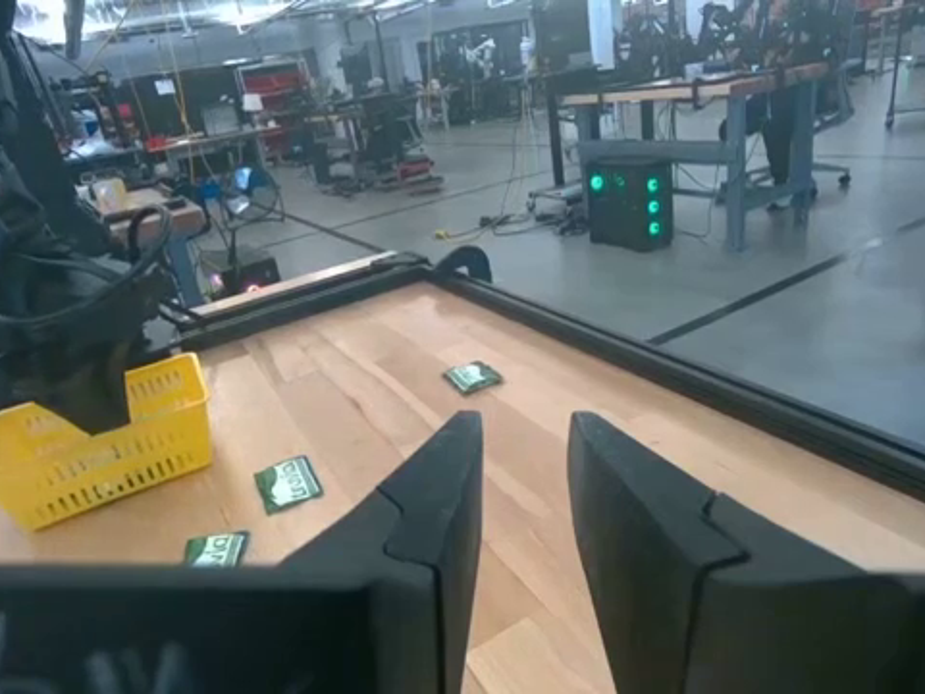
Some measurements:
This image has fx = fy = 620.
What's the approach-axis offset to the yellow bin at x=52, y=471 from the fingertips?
10.4 inches
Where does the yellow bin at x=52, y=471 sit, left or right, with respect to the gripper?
left
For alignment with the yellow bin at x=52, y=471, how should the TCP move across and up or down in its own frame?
11.4 inches to the left, then 6.7 inches down
